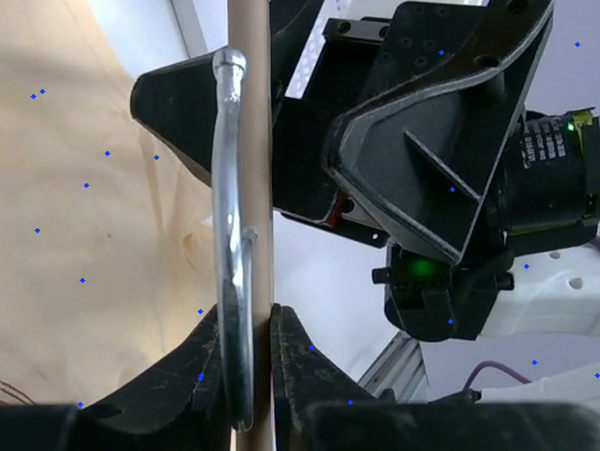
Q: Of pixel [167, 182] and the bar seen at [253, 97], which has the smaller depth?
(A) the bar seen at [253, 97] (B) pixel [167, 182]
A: A
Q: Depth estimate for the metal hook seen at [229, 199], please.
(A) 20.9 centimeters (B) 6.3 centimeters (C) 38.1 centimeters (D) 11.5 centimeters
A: D
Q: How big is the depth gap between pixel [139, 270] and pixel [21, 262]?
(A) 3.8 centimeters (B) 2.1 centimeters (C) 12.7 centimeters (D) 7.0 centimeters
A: D
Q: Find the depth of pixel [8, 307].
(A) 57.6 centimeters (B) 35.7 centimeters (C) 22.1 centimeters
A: C
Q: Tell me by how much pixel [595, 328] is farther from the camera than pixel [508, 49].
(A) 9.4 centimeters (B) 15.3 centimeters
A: B
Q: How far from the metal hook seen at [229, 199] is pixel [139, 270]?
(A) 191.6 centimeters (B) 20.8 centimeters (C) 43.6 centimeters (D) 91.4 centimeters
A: B
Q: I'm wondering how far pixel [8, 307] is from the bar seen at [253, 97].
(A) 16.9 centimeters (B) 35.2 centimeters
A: A
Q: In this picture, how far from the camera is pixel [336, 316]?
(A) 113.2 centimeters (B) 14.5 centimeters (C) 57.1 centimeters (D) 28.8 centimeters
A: C
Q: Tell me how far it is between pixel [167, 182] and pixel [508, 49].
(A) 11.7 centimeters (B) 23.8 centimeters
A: B
